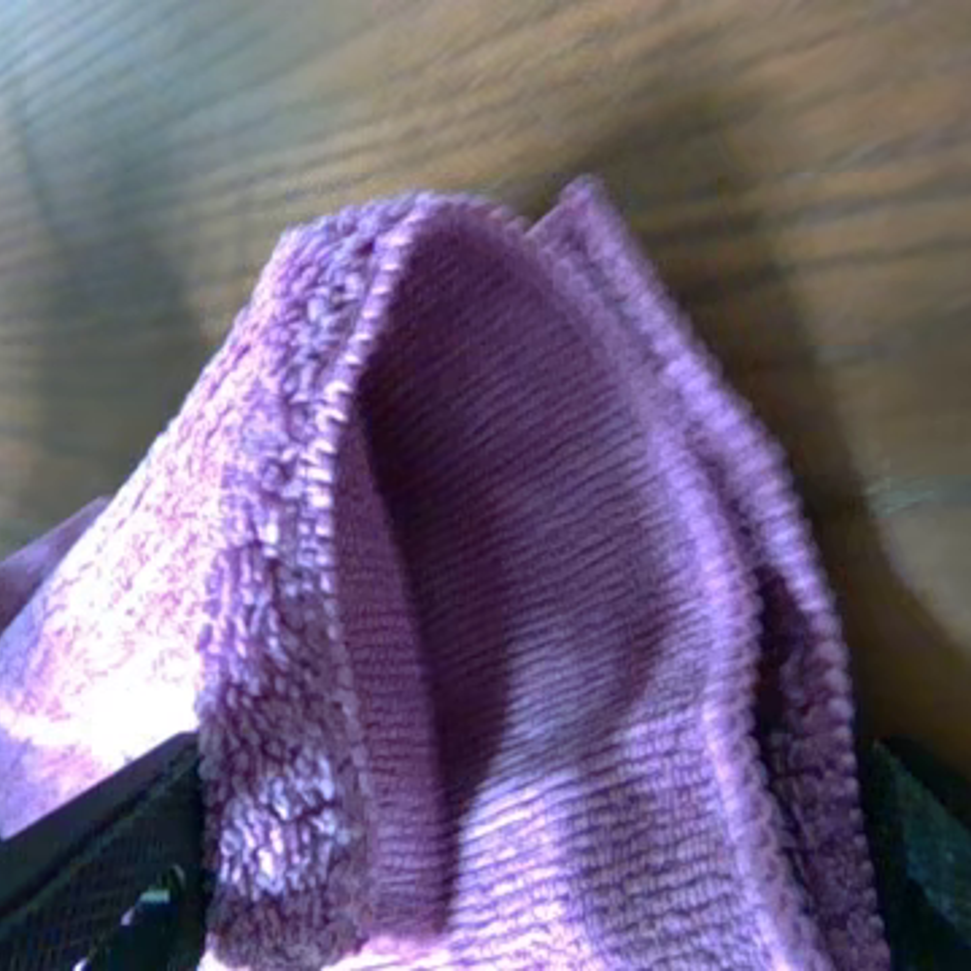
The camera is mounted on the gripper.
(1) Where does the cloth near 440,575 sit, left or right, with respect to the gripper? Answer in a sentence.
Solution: The cloth near 440,575 is positioned to the gripper's left.
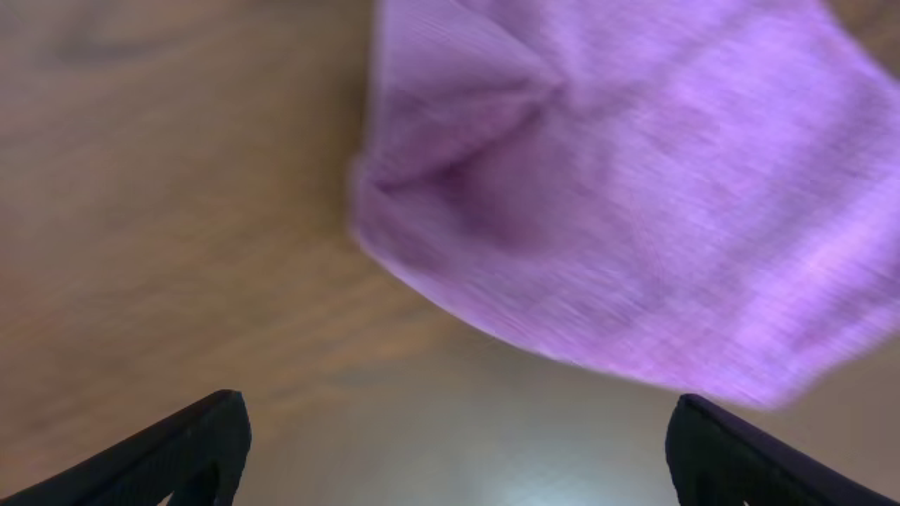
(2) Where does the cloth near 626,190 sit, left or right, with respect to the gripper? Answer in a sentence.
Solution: The cloth near 626,190 is positioned to the gripper's right.
